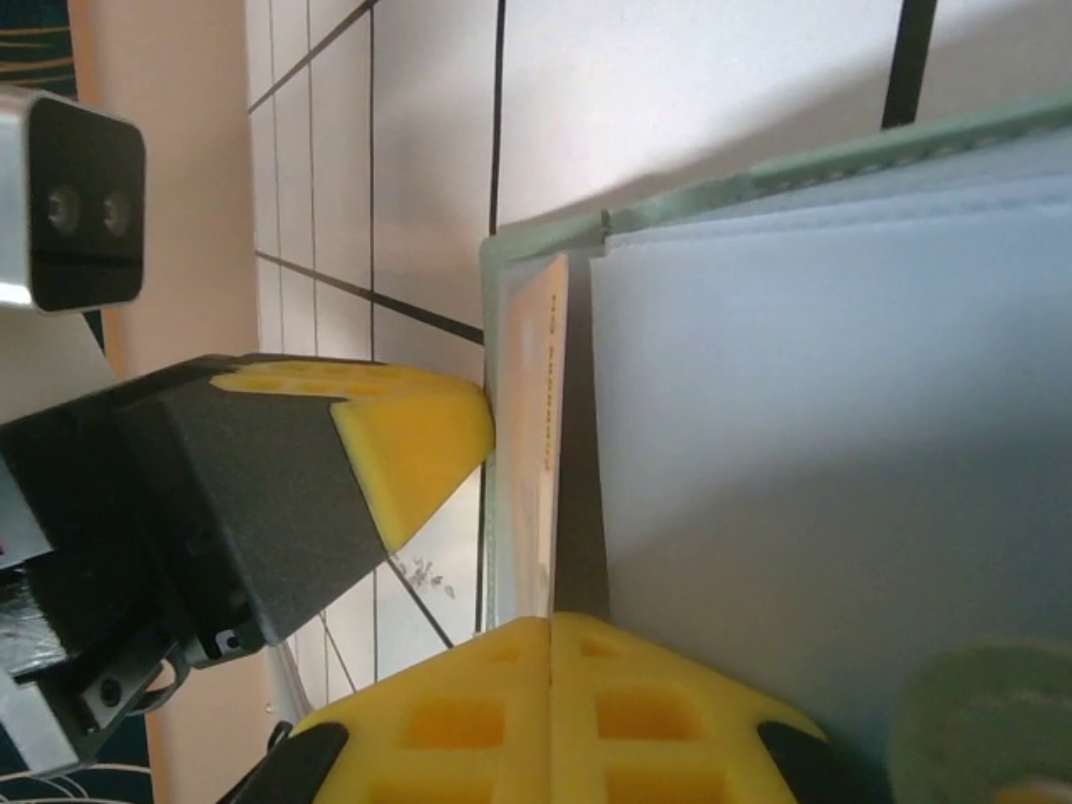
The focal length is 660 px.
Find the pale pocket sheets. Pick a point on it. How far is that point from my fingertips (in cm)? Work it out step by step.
Where the fingertips would meet: pixel (550, 653), depth ≈ 9.3 cm
Pale pocket sheets: pixel (838, 469), depth ≈ 6.7 cm
Forward = object depth - fingertip depth = 6.7 - 9.3 = -2.6 cm
Right of the fingertips ≈ 2.9 cm
Down from the fingertips ≈ -2.8 cm
Straight-line distance = √(forward² + right² + down²) = √((-2.6)² + 2.9² + (-2.8)²) = 4.8 cm
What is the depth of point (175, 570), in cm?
14.4
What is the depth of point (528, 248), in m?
0.139
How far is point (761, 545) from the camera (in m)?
0.075
